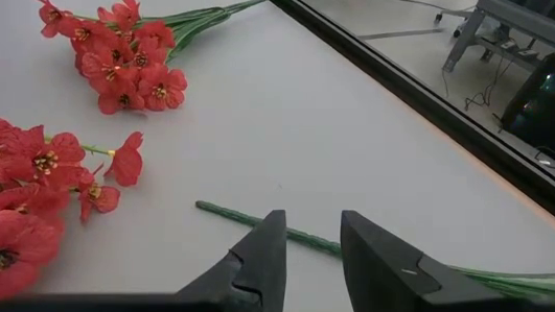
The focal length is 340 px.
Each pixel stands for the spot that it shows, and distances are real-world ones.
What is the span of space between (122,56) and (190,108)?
0.196 feet

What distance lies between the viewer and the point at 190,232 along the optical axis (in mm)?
183

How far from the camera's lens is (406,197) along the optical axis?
231mm

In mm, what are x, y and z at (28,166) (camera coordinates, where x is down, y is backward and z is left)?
(4, -144, 105)

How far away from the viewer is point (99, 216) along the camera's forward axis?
18.2 cm

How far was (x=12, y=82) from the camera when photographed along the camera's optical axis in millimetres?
249

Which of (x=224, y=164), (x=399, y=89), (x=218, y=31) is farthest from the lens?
(x=218, y=31)

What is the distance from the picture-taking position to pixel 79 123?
0.759ft

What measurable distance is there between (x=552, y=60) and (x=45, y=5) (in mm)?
2333

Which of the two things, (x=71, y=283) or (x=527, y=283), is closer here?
(x=71, y=283)

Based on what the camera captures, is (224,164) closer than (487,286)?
No

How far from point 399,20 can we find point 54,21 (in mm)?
3390

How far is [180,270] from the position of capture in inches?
6.51

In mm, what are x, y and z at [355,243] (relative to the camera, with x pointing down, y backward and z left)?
(23, -87, -20)

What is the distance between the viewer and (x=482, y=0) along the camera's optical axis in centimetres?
227.9

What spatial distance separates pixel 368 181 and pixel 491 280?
0.306ft

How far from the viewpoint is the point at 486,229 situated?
22.2 centimetres

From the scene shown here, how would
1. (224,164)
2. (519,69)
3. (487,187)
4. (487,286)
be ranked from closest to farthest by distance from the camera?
(487,286) → (224,164) → (487,187) → (519,69)

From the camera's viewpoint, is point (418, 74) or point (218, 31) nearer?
point (218, 31)

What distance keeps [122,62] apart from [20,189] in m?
0.142

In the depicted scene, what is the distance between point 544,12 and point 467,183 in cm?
241.9

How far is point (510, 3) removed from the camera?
2141 millimetres

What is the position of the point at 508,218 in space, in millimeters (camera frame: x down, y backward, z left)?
(44, -233, -164)
